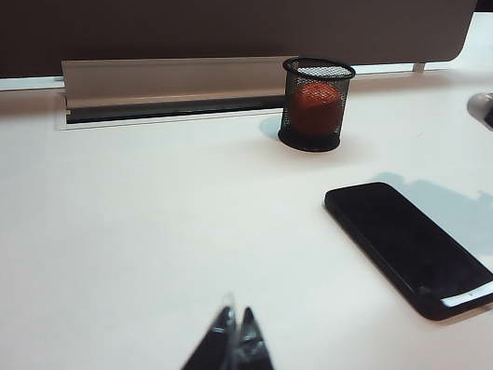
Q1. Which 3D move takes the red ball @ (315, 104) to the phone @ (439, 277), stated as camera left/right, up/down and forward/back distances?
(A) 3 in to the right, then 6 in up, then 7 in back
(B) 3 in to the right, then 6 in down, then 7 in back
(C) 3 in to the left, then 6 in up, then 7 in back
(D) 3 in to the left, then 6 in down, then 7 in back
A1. B

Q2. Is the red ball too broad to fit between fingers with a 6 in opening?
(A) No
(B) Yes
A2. A

